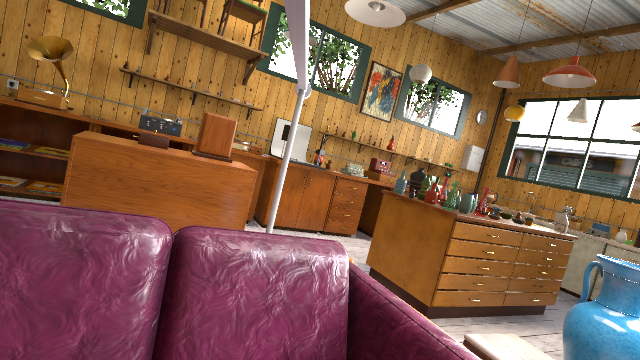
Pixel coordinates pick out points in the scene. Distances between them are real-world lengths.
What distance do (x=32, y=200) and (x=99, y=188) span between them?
195.4 centimetres

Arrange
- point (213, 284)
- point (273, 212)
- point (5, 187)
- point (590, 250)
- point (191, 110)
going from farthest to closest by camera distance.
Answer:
point (590, 250)
point (191, 110)
point (5, 187)
point (273, 212)
point (213, 284)

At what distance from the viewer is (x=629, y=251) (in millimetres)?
4493

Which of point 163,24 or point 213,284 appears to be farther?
point 163,24

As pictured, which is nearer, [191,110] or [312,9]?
[191,110]

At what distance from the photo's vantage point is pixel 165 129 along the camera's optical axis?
3.509 meters

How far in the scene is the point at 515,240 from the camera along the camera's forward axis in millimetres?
2888

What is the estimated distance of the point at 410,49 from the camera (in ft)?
17.830

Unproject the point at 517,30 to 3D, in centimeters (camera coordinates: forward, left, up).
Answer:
(498.5, -291.1, 220.4)

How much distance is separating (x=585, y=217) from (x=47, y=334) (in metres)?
6.366

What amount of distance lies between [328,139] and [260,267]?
4.220 meters

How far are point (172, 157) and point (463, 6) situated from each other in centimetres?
436.5

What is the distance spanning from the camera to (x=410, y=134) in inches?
226.56

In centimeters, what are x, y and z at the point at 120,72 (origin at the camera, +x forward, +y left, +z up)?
(371.0, 218.8, 117.9)

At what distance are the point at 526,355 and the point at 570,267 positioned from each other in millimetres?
4270

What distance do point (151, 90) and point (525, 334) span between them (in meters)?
4.443

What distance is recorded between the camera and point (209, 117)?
87.58 inches

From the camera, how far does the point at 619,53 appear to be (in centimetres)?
510.1

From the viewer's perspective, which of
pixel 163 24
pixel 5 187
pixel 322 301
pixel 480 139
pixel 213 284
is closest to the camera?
pixel 213 284

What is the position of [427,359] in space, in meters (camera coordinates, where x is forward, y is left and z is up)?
(0.802, -0.255, -0.426)

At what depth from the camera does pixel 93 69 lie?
359.5 cm

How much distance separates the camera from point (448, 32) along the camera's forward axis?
5.546 meters

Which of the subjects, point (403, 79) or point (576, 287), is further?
point (403, 79)
